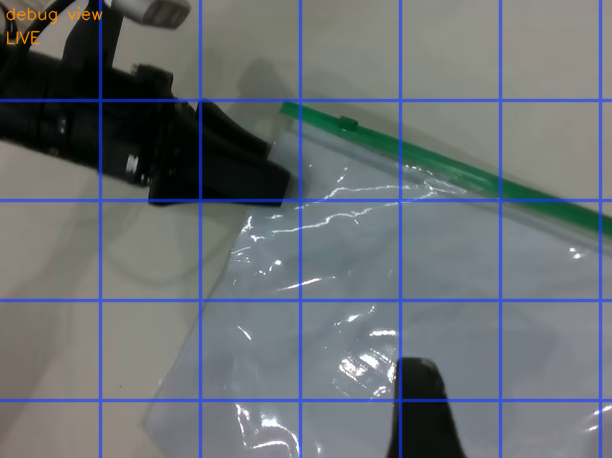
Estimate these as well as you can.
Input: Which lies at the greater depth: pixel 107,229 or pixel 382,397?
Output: I think pixel 107,229.
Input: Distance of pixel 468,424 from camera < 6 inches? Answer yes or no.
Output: No
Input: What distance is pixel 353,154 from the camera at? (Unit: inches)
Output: 12.9 inches.
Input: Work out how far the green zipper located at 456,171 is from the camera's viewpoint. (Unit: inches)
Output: Approximately 11.5 inches.
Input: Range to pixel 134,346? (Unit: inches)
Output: Around 14.7 inches.
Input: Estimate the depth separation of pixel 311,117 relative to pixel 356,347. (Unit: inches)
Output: It's 2.4 inches deeper.
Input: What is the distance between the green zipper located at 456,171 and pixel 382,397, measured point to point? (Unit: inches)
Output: Approximately 4.4 inches.
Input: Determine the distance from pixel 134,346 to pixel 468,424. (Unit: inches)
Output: I get 8.5 inches.
